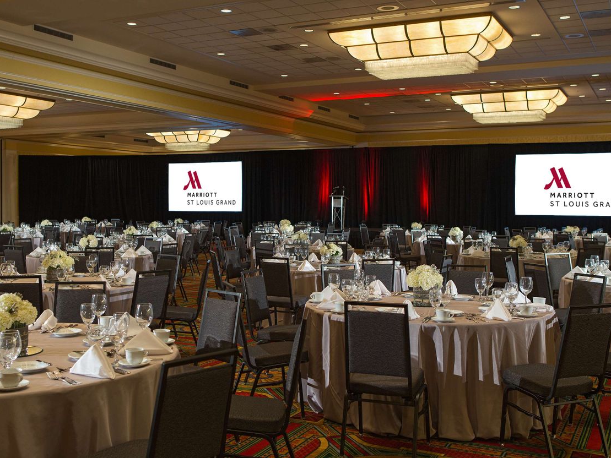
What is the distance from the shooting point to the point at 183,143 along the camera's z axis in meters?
19.2

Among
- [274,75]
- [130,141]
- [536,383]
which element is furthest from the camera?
[130,141]

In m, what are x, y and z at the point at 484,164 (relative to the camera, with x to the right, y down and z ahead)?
(5.11, -1.85, 18.72)

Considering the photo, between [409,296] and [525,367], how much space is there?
4.07 ft

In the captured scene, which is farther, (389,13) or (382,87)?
(382,87)

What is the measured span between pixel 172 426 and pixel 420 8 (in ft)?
22.7

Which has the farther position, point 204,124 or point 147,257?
point 204,124

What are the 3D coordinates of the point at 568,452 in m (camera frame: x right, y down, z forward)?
(1.62, 1.38, 4.05)

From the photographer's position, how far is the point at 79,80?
10010 millimetres

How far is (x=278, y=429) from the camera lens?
10.4 feet

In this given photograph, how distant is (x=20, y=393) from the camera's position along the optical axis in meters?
2.63

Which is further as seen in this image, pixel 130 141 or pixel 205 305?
pixel 130 141

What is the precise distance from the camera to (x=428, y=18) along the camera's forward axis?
8.41m

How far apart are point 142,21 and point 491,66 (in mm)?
5816

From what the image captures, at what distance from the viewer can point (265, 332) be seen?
17.1 feet

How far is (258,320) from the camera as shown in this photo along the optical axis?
5466 mm

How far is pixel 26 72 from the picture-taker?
9.12 metres

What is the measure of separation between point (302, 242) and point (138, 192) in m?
15.7

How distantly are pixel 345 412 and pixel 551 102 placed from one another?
11021 mm

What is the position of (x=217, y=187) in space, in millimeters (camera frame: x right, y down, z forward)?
(-3130, -1457, 23246)

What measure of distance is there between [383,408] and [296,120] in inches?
500

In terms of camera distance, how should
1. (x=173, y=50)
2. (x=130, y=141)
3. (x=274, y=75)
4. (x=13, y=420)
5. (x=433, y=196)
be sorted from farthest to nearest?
(x=130, y=141), (x=433, y=196), (x=274, y=75), (x=173, y=50), (x=13, y=420)

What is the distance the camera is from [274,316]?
23.9ft
